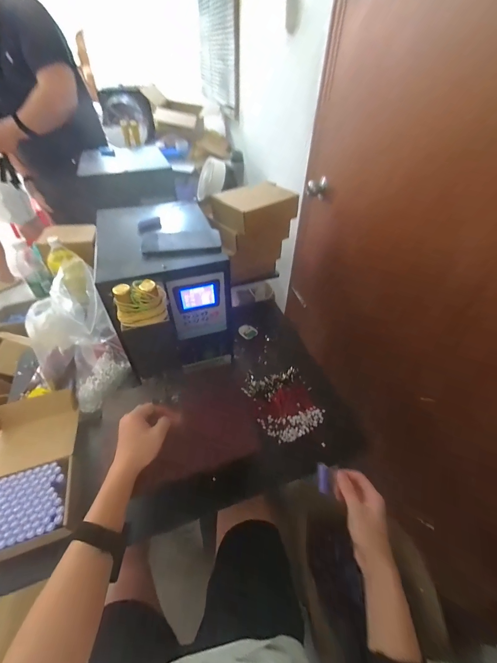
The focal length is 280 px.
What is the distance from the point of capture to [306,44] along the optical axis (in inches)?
55.37

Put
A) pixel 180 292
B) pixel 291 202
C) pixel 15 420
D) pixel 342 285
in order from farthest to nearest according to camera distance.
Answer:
1. pixel 342 285
2. pixel 291 202
3. pixel 15 420
4. pixel 180 292

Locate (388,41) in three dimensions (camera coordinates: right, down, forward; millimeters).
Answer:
(333, -691, 679)

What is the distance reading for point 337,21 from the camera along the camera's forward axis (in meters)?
0.78

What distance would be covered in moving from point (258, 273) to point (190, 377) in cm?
48.7

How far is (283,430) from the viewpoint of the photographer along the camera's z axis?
25.79 inches

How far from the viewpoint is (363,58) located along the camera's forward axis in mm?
742

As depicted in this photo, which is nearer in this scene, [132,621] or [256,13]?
[132,621]

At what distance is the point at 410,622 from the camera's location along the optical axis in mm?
371

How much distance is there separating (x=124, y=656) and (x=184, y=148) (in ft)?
7.37

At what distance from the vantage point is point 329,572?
1037 millimetres

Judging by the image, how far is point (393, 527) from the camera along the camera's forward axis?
95.0 cm

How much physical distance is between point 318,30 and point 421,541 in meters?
2.11

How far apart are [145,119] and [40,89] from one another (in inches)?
43.31

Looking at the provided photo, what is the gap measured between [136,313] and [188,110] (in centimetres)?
210.4

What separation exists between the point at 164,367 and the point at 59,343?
0.936 feet

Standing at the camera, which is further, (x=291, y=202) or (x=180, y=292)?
(x=291, y=202)

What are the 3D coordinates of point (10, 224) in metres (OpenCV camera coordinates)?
(-1.540, -0.694, 1.847)

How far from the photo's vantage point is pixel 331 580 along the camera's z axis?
3.338ft

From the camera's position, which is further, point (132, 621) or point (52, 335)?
point (52, 335)

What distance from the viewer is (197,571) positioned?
0.88 metres

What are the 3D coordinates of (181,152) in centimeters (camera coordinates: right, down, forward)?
(-44.2, -118.2, 188.2)

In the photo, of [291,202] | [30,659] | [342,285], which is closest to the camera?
[30,659]
